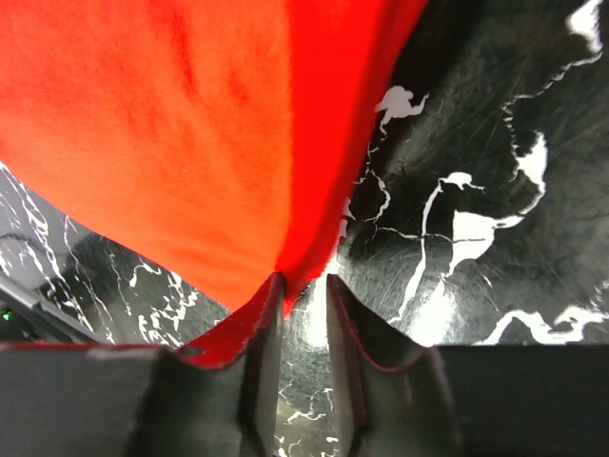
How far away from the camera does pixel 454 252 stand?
127mm

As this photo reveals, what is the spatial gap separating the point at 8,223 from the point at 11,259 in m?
0.07

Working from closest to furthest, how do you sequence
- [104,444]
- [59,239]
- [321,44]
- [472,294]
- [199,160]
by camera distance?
[104,444] < [321,44] < [472,294] < [199,160] < [59,239]

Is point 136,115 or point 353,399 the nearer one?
point 353,399

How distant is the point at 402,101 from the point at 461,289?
0.07 metres

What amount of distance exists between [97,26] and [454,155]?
140 millimetres

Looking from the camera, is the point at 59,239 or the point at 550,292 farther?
the point at 59,239

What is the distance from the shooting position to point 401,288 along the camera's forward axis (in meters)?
0.15

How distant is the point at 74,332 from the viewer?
389 mm

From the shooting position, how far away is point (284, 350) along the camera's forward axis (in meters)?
0.21

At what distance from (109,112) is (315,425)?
0.704 feet

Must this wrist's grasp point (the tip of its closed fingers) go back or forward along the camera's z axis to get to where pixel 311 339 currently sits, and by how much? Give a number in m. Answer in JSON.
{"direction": "forward", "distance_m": 0.045}

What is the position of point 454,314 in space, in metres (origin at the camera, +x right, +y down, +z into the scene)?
(0.055, 0.031, 0.141)

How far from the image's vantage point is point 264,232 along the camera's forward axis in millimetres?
157

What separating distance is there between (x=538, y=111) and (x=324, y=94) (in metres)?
0.06

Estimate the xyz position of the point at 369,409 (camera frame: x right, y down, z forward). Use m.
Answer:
(0.010, 0.030, 0.062)

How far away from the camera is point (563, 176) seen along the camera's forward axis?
0.10 meters

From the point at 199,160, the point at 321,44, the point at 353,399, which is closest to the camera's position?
the point at 353,399

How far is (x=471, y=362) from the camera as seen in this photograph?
0.108 feet

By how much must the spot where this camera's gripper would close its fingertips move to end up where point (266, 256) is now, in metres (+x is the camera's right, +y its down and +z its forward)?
(-0.016, -0.009, 0.014)

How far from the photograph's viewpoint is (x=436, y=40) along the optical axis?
0.10 meters

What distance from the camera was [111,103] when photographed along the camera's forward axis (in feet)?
0.52

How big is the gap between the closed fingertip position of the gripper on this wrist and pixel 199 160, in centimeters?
6.5

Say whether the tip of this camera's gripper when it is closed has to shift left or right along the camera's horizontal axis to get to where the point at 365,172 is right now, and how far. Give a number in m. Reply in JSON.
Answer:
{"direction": "right", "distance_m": 0.022}

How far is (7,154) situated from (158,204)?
0.11 m

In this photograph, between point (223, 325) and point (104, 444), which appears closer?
point (104, 444)

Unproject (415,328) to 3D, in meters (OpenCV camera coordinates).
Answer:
(0.044, 0.040, 0.154)
